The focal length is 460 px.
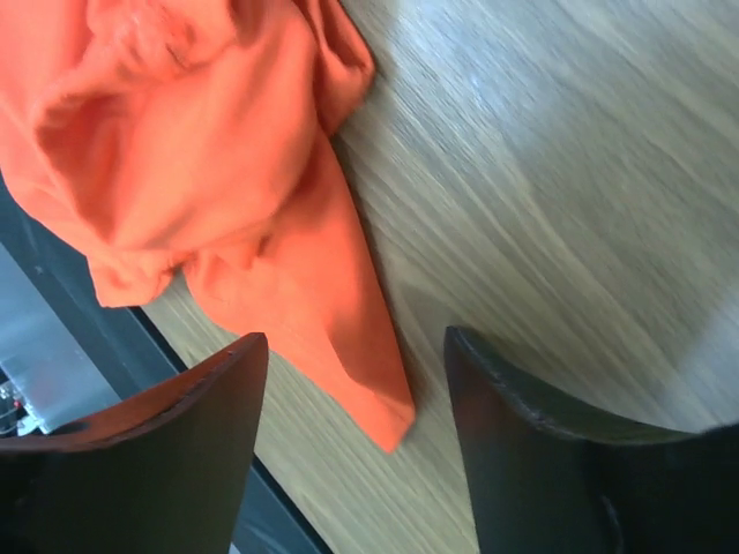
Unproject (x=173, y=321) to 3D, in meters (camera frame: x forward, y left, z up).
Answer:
(0.239, 0.104, -0.022)

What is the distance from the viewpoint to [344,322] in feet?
0.534

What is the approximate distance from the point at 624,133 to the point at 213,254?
152 millimetres

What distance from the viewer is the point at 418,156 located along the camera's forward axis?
0.396ft

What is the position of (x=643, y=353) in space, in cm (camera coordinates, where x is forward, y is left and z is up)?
(11.1, -6.7, -1.8)

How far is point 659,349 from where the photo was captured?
0.357ft

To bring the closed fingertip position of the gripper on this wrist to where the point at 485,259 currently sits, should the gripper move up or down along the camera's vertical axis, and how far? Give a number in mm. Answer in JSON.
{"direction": "up", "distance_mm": 25}

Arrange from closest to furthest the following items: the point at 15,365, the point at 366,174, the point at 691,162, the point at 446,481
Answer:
the point at 691,162
the point at 366,174
the point at 446,481
the point at 15,365

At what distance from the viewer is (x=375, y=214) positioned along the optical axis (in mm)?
136

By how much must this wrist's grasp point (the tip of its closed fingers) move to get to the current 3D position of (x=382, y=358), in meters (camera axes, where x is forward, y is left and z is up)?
(0.012, -0.009, -0.008)

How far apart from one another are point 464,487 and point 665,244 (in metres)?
0.115

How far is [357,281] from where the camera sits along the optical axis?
151mm

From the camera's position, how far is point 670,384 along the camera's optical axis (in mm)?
111

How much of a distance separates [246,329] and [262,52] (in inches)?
4.70

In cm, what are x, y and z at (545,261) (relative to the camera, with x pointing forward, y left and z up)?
(11.5, -4.4, 0.5)

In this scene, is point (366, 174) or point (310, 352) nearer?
point (366, 174)

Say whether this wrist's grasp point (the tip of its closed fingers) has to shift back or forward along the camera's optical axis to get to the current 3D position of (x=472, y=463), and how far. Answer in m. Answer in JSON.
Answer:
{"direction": "back", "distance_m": 0.032}

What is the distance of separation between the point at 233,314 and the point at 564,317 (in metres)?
0.139

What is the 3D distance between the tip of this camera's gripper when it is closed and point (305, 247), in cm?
3.7

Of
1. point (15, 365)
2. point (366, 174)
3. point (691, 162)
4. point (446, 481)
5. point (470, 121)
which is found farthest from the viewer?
point (15, 365)

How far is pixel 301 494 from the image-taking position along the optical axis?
24.4 centimetres

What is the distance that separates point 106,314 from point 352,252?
0.702ft

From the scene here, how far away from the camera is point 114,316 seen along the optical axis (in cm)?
27.9

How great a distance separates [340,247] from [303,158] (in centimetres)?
3.1

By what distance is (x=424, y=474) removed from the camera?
17.9cm

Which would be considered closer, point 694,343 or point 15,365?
point 694,343
